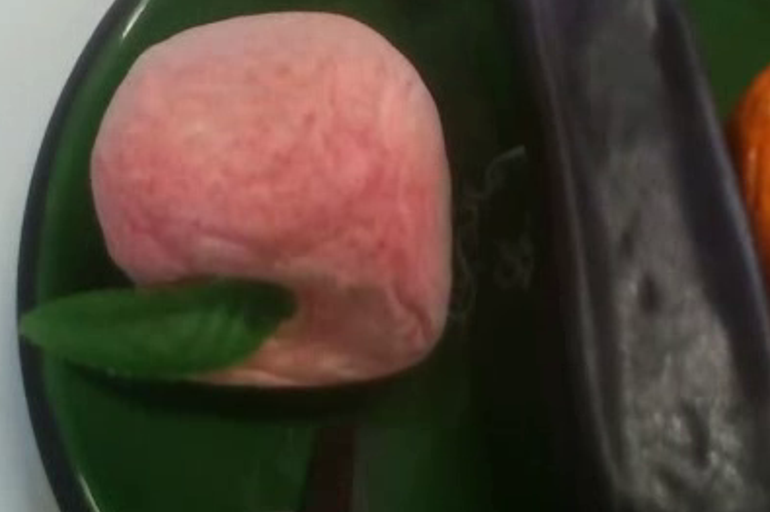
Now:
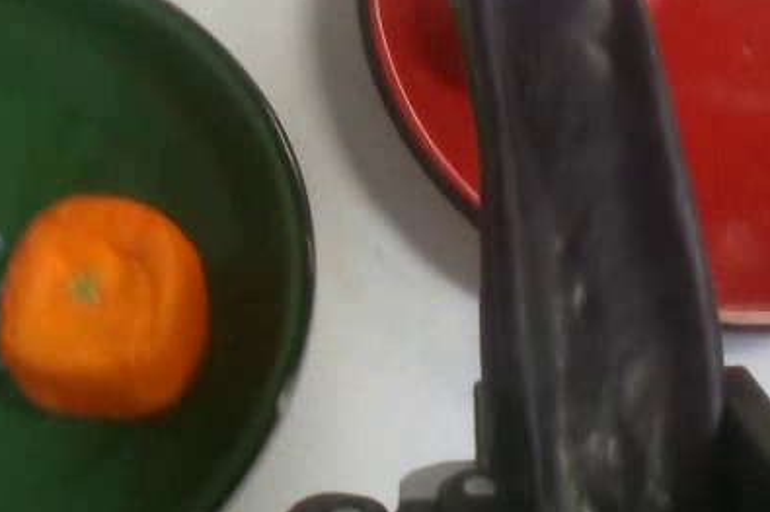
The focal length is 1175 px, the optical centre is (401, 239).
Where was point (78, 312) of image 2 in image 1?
out of view
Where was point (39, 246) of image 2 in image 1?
out of view
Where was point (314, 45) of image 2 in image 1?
out of view
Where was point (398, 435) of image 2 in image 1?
out of view
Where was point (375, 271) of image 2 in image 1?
out of view
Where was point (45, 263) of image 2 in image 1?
out of view
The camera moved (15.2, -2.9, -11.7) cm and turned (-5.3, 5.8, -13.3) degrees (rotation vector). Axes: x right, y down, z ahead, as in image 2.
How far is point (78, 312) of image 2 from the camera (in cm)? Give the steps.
Match in image 1: out of view, so can't triangulate
Depth ≈ 32.5 cm
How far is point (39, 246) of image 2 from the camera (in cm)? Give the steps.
Match in image 1: out of view, so can't triangulate
Depth ≈ 32.9 cm
